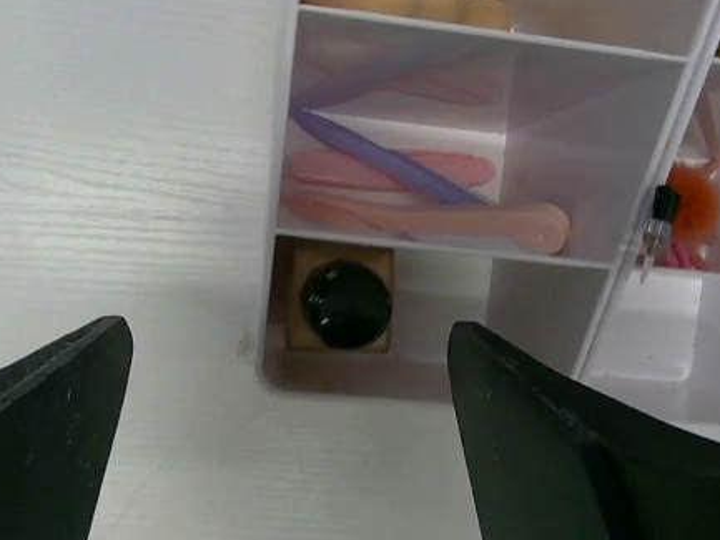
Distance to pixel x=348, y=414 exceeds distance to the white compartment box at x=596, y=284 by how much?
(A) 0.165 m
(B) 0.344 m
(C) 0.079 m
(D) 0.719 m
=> (C) 0.079 m
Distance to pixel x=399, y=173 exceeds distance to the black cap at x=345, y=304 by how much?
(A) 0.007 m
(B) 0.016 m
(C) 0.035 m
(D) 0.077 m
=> (D) 0.077 m
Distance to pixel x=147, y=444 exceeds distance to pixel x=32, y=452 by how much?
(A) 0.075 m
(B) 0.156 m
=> (B) 0.156 m
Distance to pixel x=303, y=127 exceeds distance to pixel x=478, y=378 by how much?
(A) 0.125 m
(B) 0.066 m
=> (A) 0.125 m
